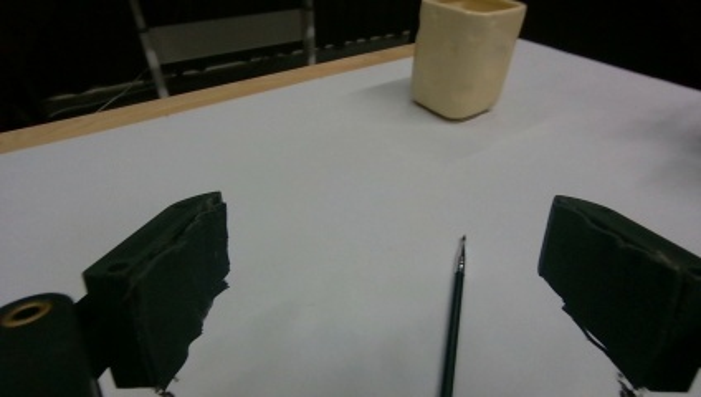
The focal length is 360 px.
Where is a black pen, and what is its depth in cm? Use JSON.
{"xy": [453, 326], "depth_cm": 20.1}
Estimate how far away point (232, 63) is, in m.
2.14
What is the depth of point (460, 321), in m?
0.21
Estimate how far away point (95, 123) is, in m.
0.41
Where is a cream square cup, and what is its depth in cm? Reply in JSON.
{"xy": [468, 28], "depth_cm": 33.0}
